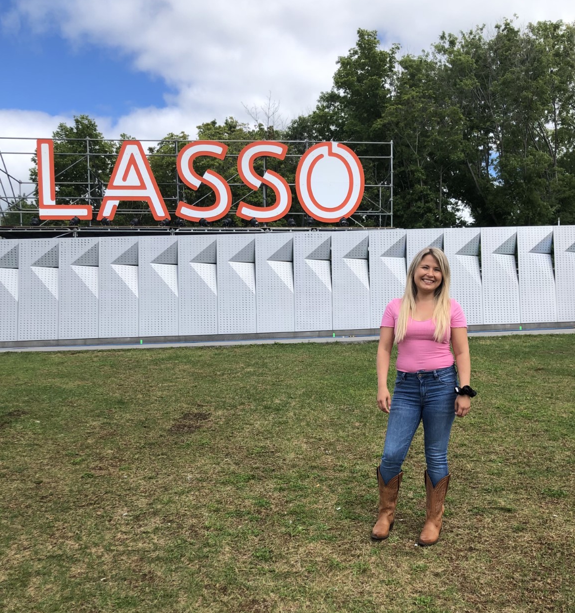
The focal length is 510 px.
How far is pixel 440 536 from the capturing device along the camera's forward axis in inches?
120

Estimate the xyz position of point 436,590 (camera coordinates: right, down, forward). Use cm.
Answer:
(75, 142, 253)

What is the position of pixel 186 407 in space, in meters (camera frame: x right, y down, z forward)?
(-1.26, 1.27, 6.34)

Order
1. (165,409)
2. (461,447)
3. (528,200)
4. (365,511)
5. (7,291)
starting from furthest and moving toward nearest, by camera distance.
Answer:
1. (528,200)
2. (7,291)
3. (165,409)
4. (461,447)
5. (365,511)

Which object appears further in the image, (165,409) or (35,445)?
(165,409)

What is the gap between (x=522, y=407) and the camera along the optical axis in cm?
580

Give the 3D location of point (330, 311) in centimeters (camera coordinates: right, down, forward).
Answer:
(106, 12, 1256)

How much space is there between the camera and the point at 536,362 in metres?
8.42

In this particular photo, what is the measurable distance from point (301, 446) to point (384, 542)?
6.00 feet

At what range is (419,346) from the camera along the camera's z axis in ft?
9.63

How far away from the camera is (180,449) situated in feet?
15.8

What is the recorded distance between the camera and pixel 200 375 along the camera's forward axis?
838 centimetres

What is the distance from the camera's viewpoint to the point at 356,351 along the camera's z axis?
10257 mm

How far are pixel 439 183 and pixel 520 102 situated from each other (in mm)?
6248

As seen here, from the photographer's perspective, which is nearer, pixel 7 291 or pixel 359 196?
pixel 7 291

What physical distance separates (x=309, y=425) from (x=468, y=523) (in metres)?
2.41

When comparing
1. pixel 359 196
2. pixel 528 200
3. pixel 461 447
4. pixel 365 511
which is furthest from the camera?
pixel 528 200

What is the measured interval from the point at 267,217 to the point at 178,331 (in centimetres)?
544

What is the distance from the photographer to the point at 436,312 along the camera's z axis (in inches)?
115

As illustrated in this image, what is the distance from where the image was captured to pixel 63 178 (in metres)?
34.1

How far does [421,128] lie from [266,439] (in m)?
29.6

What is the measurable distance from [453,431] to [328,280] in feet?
25.5

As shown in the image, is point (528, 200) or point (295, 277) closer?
point (295, 277)
